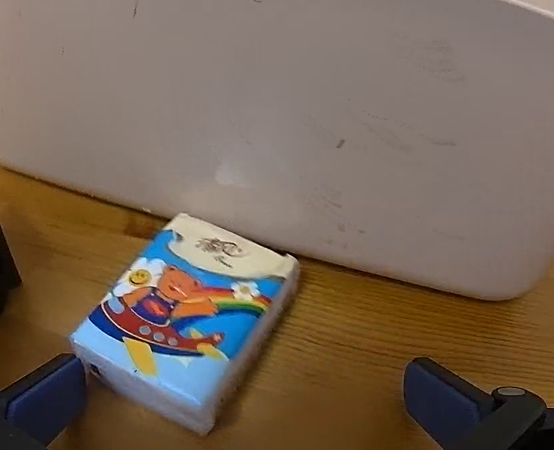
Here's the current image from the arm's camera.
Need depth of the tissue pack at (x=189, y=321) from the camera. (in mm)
145mm

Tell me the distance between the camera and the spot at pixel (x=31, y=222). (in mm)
197mm

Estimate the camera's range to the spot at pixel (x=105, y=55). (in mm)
140mm

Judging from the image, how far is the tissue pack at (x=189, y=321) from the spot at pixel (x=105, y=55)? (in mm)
85mm

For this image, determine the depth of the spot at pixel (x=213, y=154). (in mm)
158mm

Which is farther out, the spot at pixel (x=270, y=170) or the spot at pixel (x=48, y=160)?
the spot at pixel (x=48, y=160)

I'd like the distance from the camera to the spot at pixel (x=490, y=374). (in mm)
166mm

